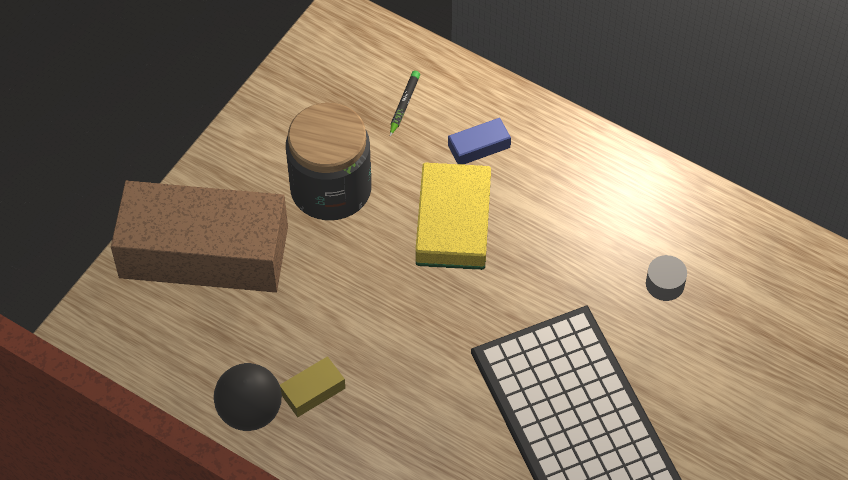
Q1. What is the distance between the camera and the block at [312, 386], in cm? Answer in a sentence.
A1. The camera is separated from the block at [312, 386] by 194 cm.

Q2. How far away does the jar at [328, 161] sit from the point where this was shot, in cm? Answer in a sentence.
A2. The camera sees the jar at [328, 161] at a depth of 198 cm.

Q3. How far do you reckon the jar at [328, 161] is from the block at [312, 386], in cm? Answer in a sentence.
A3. The vector from the jar at [328, 161] to the block at [312, 386] has a length of 23 cm.

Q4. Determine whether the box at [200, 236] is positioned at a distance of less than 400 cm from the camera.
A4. Yep.

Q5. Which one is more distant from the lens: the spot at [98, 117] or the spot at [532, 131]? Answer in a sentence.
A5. Depth comparison of the spot at [98, 117] and the spot at [532, 131]: the farther is the spot at [98, 117].

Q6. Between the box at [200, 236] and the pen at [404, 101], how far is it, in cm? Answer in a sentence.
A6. Going straight from the pen at [404, 101] to the box at [200, 236] covers 30 cm.

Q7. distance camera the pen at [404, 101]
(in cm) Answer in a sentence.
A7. Seen from the camera, the pen at [404, 101] lies at a depth of 213 cm.

